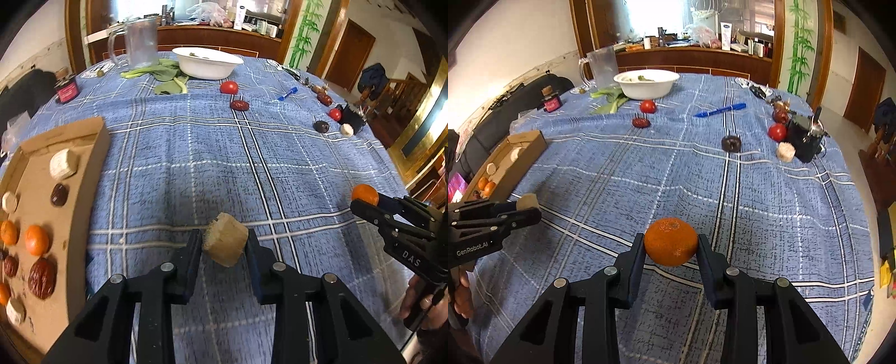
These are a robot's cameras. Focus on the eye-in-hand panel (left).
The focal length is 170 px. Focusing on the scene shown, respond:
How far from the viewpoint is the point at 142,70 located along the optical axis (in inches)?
11.55

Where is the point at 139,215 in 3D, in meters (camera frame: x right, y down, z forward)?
(-0.075, 0.025, 0.142)

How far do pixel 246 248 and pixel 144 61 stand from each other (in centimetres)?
43.3

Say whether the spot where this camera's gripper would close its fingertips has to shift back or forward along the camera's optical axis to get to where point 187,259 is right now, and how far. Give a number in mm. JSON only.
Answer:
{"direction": "back", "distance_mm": 47}

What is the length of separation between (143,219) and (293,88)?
42.8cm

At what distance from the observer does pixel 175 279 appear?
71 millimetres

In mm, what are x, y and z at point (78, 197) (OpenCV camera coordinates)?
(-121, 7, 105)

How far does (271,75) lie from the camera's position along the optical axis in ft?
1.252

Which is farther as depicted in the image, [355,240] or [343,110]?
[343,110]

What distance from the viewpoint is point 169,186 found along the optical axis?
163 millimetres

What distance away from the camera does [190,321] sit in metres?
0.101

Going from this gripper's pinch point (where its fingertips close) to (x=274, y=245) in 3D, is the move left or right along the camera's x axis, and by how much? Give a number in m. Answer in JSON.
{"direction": "right", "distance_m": 0.047}

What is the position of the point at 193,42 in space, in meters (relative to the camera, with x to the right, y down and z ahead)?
(-0.153, -0.744, 0.631)

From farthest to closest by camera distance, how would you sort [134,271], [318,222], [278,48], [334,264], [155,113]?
[278,48] → [155,113] → [318,222] → [334,264] → [134,271]

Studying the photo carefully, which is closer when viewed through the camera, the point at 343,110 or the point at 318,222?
the point at 318,222

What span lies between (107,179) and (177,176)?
8.1cm

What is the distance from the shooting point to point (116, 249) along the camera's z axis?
12.1cm

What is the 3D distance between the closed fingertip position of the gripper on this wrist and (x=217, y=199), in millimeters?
41

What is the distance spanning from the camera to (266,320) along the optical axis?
0.107 metres

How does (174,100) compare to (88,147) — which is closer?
(88,147)

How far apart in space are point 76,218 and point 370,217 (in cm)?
26.7

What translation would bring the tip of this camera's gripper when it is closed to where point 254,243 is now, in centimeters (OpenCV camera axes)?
(1.9, -0.1, -3.0)

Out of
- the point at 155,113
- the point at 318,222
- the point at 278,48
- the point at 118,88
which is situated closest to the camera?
the point at 318,222

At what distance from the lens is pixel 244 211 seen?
160 millimetres

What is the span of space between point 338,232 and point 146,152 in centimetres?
23.9

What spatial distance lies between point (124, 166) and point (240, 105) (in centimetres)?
18.9

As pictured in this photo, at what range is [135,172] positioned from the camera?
0.544 feet
